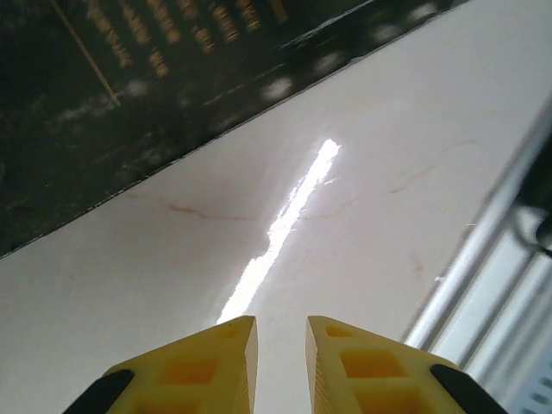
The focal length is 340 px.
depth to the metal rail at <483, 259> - 0.159 meters
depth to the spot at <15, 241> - 0.095 meters
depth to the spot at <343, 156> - 0.128 meters
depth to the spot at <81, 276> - 0.114 meters
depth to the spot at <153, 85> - 0.094 meters
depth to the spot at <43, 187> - 0.092 meters
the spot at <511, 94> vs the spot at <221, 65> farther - the spot at <511, 94>
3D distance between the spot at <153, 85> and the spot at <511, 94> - 0.143 meters
